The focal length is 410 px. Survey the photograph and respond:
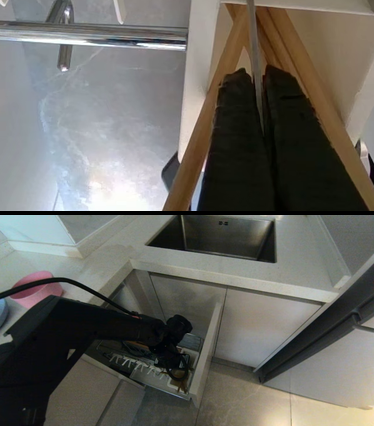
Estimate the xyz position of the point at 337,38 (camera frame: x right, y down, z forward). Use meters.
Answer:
(0.067, -0.030, 0.176)

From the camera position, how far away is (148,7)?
2.384ft

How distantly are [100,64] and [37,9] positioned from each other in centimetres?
15.8

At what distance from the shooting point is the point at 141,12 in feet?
2.408

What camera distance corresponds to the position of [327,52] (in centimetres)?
18.5

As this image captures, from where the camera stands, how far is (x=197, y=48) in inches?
5.81

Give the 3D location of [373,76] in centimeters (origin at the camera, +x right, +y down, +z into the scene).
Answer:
(7.5, -1.2, 15.8)

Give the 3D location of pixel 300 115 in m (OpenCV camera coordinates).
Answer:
(0.030, 0.003, 0.106)

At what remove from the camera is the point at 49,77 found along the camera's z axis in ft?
2.846

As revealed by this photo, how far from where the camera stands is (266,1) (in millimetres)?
146

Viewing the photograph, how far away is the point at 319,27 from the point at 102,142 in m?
0.858

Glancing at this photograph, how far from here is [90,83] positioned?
87.9 centimetres

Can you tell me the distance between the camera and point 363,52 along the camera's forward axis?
0.521 ft

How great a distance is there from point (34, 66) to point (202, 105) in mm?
709

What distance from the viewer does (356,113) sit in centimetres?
17.0
